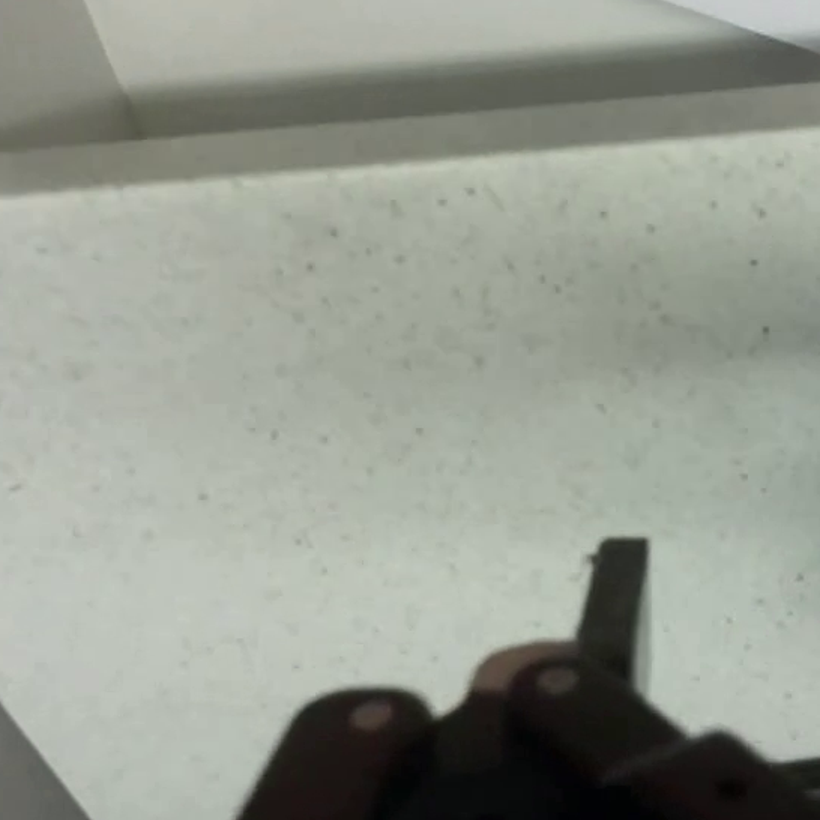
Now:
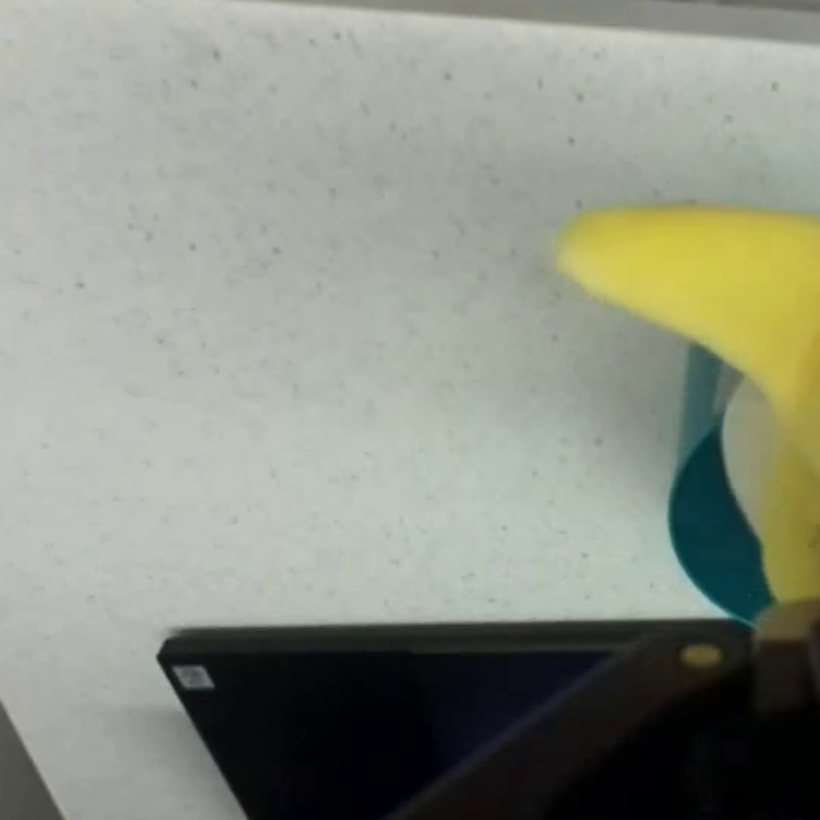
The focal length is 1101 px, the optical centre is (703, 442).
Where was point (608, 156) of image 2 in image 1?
[798, 273]
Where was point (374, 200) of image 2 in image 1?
[527, 361]
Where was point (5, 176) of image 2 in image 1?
[109, 397]
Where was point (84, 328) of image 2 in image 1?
[215, 541]
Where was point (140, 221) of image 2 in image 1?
[264, 422]
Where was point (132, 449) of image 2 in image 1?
[280, 656]
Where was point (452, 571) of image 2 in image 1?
hidden
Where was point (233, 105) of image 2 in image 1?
[356, 284]
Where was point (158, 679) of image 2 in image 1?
out of view
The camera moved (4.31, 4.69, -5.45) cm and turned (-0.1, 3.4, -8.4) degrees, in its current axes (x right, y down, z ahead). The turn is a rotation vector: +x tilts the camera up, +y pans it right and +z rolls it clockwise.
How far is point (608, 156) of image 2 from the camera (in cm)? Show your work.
In image 1: (798, 273)
Lens distortion: small
With the camera's turn undone = (798, 273) rotated by (0.1, -3.4, 8.4) degrees = (756, 283)
Parallax in x = 756 - 608 = 148 px
Pixels from centre = 756 - 703 = 53 px
Depth = (focal length · move right - pixels from centre · move ahead) / parallax = (1101 · 4.31 - 53 · (-5.45)) / 148 = (4745.31 - (-288.85)) / 148 = 5034.16 / 148 = 34.0 cm
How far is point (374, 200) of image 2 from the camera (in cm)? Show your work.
In image 1: (527, 361)
Lens distortion: small
With the camera's turn undone = (527, 361) rotated by (0.1, -3.4, 8.4) degrees = (474, 328)
Parallax in y = 328 - 200 = 128 px
Pixels from centre = 328 - 442 = -114 px
Depth = (focal length · move down - pixels from centre · move ahead) / parallax = (1101 · 4.69 - (-114) · (-5.45)) / 128 = (5163.69 - 621.3) / 128 = 4542.39 / 128 = 35.5 cm
